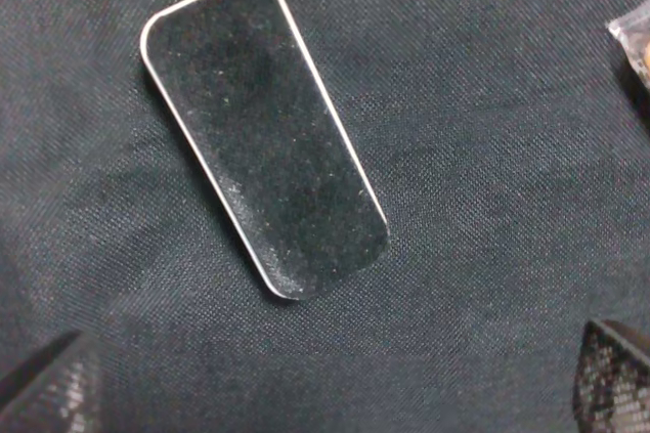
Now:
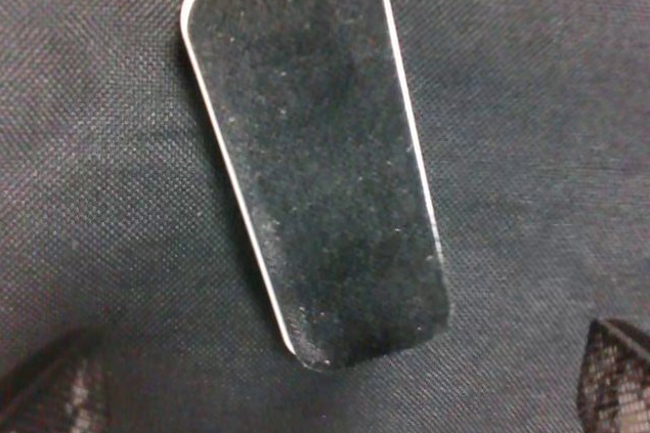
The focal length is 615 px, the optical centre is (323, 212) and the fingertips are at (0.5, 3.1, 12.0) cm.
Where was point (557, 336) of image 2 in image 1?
[487, 249]
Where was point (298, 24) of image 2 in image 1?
[223, 35]
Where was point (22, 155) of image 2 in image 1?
[43, 176]
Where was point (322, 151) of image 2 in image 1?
[261, 125]
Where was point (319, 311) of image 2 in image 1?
[286, 249]
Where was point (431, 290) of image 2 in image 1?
[368, 217]
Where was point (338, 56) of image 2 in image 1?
[257, 53]
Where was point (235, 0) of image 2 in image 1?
[176, 27]
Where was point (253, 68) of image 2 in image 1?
[198, 72]
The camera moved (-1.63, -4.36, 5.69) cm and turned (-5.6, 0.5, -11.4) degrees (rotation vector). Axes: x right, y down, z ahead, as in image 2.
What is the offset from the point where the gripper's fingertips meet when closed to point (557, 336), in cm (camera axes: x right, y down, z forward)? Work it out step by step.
Match in image 1: (487, 249)
Lens distortion: small
Without the rotation = (487, 249) rotated by (5.6, -0.5, 11.4) degrees = (476, 220)
Parallax in y = 220 - 336 = -116 px
Pixels from centre = 220 - 212 = 8 px
Depth = (focal length × move down - pixels from centre × move ahead) / parallax = (615 × (-4.36) - 8 × 5.69) / (-116) = (-2681.4 - 45.52) / (-116) = -2726.92 / (-116) = 23.5 cm
Right of the camera = (x - centre x) × depth / focal length = (557 - 323) × 23.5 / 615 = 8.9 cm
Down from the camera = (y - centre y) × depth / focal length = (336 - 212) × 23.5 / 615 = 4.7 cm
Offset = (right, down, depth) - fingertips = (8.9, 4.7, 23.5) - (0.5, 3.1, 12.0) = (8.4, 1.6, 11.5) cm
Is that point where the fingertips would close? no
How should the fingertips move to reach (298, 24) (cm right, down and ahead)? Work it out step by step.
Match in image 1: (223, 35)
Lens distortion: small
Without the rotation = (223, 35) rotated by (5.6, -0.5, 11.4) degrees = (258, -50)
Parallax in y = -50 - 24 = -74 px
Pixels from centre = -50 - 212 = -262 px
Depth = (focal length × move down - pixels from centre × move ahead) / parallax = (615 × (-4.36) - (-262) × 5.69) / (-74) = (-2681.4 - (-1490.78)) / (-74) = -1190.62 / (-74) = 16.1 cm
Right of the camera = (x - centre x) × depth / focal length = (298 - 323) × 16.1 / 615 = -0.7 cm
Down from the camera = (y - centre y) × depth / focal length = (24 - 212) × 16.1 / 615 = -4.9 cm
Offset = (right, down, depth) - fingertips = (-0.7, -4.9, 16.1) - (0.5, 3.1, 12.0) = (-1.2, -8.0, 4.1) cm
Is that point where the fingertips would close? no
